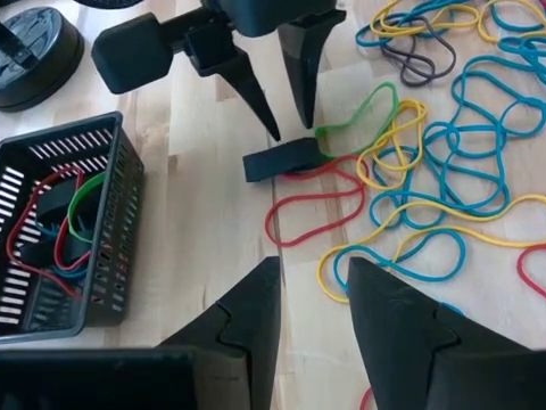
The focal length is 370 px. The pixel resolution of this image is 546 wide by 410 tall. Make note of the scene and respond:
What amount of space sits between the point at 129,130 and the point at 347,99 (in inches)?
7.63

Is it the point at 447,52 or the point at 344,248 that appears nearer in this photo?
the point at 344,248

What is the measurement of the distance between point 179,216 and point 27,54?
0.881 ft

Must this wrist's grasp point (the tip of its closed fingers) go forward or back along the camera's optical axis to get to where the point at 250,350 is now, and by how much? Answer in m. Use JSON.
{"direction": "back", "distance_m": 0.051}

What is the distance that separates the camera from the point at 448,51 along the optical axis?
10.71 inches

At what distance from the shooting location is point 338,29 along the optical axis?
31.5 centimetres

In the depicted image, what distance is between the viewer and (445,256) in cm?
21.2

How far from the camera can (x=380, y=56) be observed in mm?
289

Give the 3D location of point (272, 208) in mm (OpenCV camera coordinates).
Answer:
(0, 3, 256)

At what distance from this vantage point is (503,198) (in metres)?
0.22

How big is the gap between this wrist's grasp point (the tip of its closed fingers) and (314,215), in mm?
139

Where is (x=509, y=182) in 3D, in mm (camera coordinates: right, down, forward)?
(143, -13, 219)

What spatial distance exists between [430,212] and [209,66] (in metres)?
0.16

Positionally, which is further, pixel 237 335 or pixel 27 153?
pixel 27 153

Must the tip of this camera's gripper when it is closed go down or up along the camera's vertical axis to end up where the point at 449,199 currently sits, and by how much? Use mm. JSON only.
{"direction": "up", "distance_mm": 23}

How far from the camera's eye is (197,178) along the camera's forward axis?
288mm

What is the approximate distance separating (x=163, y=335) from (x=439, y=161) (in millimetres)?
212

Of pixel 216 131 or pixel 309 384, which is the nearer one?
pixel 309 384

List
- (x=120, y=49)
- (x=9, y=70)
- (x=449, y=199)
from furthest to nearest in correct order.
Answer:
(x=9, y=70) → (x=449, y=199) → (x=120, y=49)

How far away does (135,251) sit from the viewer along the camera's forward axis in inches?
10.85

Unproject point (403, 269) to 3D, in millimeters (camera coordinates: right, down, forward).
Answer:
(76, 38, 214)

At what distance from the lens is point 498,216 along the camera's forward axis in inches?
8.35

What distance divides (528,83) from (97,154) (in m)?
0.32

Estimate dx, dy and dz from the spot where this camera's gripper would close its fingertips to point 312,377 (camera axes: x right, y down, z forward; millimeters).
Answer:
(9, 77, 96)

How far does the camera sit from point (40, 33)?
395mm

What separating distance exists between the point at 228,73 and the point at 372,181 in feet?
0.38

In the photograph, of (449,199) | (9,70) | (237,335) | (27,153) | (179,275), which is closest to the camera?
(237,335)
